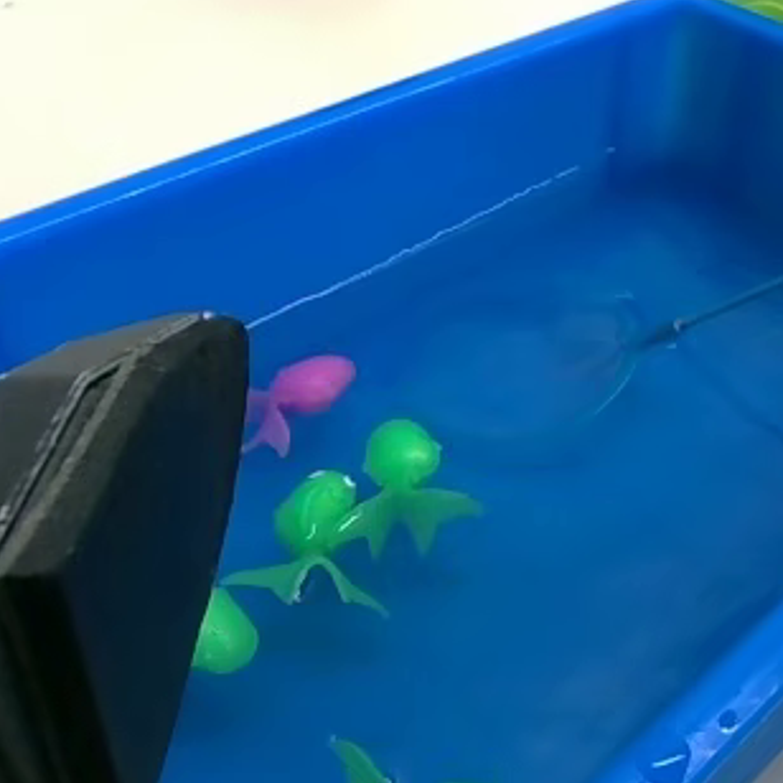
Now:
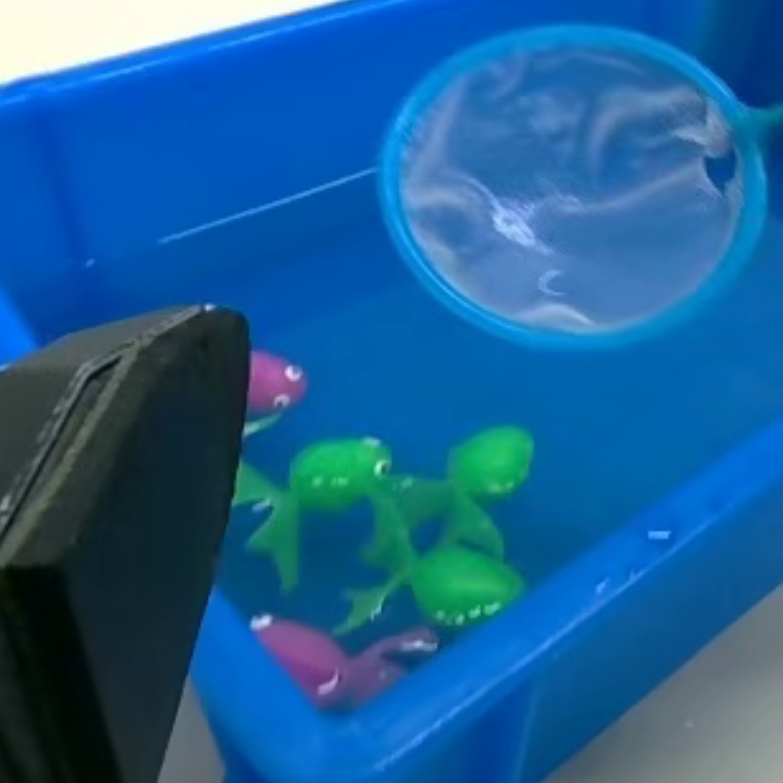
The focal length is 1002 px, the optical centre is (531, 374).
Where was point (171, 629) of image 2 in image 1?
on the gripper
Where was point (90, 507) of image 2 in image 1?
on the gripper
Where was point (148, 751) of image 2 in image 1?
on the gripper
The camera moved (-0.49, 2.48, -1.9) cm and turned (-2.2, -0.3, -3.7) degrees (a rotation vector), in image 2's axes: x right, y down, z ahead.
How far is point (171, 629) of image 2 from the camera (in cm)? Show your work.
Match in image 1: it moves with the camera, so can't triangulate
Depth ≈ 7.5 cm
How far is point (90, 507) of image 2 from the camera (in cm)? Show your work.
Match in image 1: it moves with the camera, so can't triangulate
Depth ≈ 6.1 cm
